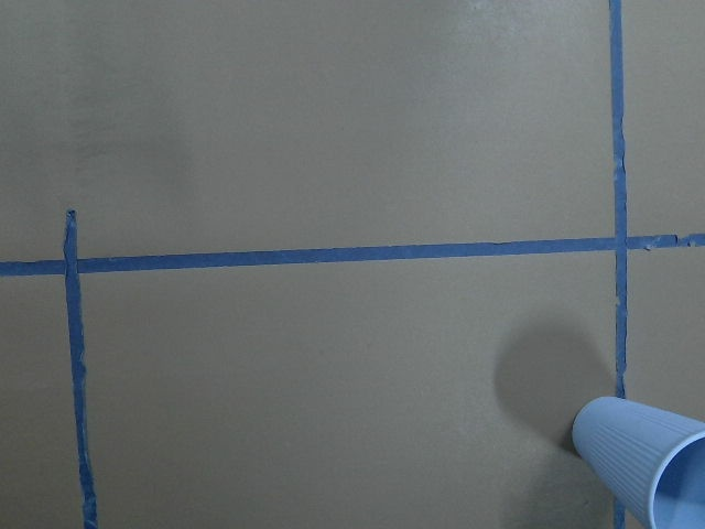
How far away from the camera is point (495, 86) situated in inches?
14.81

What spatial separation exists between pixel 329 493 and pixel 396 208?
0.704 ft

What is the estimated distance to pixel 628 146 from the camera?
1.283ft

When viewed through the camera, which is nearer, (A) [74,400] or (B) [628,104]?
(A) [74,400]

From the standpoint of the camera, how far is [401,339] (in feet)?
1.241

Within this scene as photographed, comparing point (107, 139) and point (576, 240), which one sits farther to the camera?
point (576, 240)

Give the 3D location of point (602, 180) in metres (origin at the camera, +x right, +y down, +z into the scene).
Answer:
(0.189, -0.066, 0.390)

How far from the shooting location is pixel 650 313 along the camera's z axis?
15.77 inches

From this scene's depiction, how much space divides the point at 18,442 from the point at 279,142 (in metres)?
0.274

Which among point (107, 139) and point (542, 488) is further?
point (542, 488)

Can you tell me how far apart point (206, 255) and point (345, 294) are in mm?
102

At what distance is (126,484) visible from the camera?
1.183 ft

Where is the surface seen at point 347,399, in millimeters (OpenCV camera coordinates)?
(-4, 97, 376)

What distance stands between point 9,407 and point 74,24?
26.2cm

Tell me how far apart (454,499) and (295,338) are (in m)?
0.174

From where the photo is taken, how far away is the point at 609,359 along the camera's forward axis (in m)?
0.399

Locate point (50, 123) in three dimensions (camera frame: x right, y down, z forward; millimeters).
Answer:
(-203, -96, 342)

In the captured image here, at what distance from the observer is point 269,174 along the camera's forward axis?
1.182ft

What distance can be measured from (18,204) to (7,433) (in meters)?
0.157

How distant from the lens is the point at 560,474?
0.399 m

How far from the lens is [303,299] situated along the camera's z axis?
0.368 m
